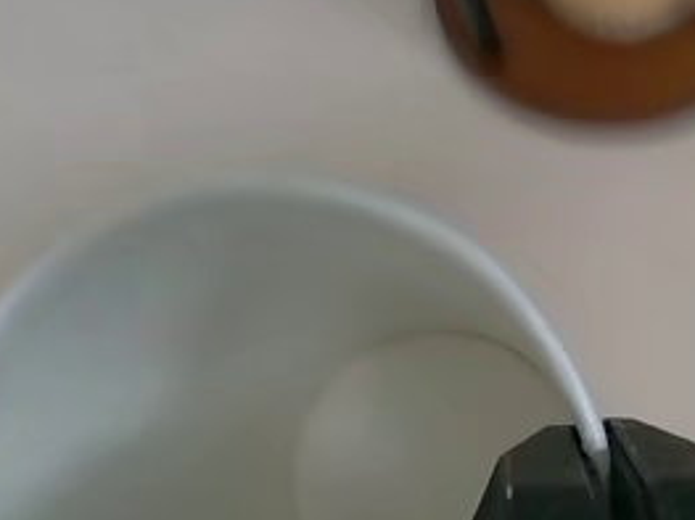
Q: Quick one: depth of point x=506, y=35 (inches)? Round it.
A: 11 in
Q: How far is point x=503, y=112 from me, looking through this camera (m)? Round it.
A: 0.30 m
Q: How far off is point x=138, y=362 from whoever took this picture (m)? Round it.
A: 0.11 m
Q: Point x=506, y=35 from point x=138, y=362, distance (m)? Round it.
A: 0.20 m
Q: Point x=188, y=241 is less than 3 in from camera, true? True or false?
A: false
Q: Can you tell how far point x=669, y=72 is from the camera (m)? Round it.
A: 0.27 m
